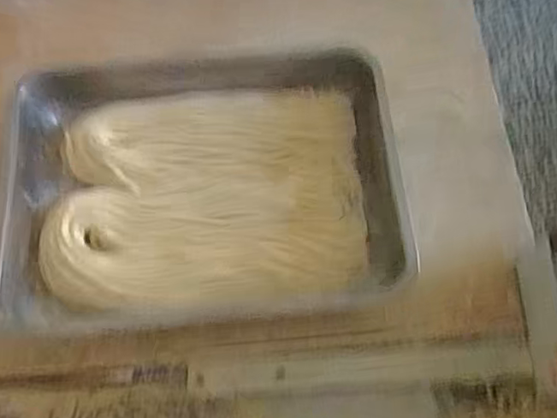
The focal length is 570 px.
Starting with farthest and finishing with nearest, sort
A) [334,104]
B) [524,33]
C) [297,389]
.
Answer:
1. [524,33]
2. [334,104]
3. [297,389]

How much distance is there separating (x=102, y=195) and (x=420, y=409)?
393 mm

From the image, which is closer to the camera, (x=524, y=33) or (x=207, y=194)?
(x=207, y=194)

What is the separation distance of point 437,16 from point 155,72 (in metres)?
0.371

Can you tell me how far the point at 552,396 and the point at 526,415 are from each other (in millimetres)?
32

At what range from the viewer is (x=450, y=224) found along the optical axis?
0.621 meters

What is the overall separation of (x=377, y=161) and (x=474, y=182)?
119 millimetres

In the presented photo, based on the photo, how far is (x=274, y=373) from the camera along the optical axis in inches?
21.87

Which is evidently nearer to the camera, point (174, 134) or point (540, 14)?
point (174, 134)

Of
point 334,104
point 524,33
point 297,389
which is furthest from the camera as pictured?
point 524,33

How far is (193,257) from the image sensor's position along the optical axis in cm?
57.1

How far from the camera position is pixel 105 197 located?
0.597 meters

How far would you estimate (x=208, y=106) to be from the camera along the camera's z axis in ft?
2.103

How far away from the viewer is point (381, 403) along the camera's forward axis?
586mm

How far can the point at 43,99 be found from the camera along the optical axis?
2.096 ft

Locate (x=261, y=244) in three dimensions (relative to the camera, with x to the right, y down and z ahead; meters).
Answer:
(-0.017, 0.035, 0.571)

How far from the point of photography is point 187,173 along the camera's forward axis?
0.610 m

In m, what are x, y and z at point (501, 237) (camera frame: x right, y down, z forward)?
(0.242, 0.031, 0.605)

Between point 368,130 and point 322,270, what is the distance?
16.2 cm

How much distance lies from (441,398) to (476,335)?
0.075m

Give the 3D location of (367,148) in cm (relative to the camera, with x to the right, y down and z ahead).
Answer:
(9.6, -6.5, 60.8)

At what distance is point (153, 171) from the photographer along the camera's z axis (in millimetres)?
611
